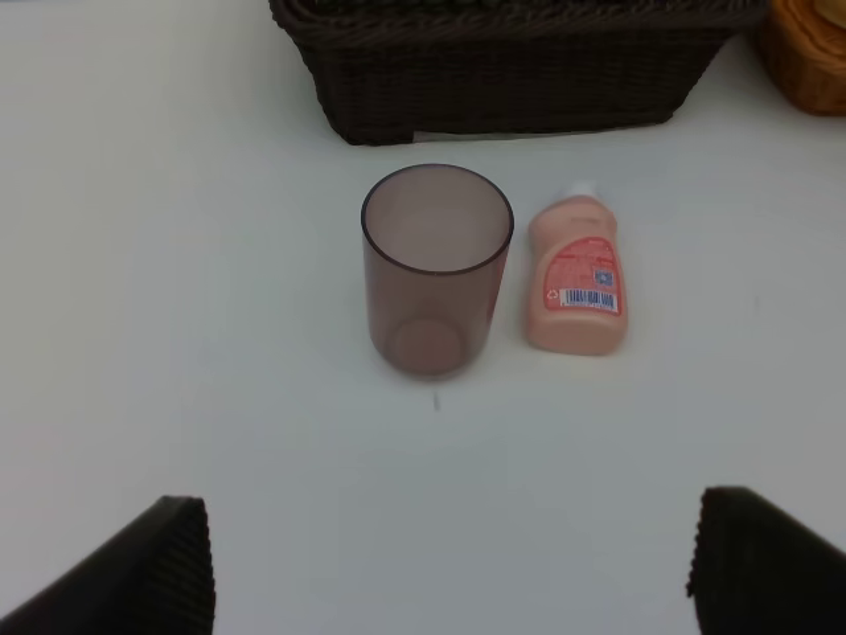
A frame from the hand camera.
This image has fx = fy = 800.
(1) Sweeping your eyes across this photo in one direction, from which side, left or right, should you start so that the pink bottle located at [576, 314] is seen before the mauve cup?
(A) right (B) left
Solution: (A)
(2) Looking at the front of a transparency of this image, is the pink bottle located at [576, 314] on the right or left of the mauve cup?
(A) left (B) right
Solution: (B)
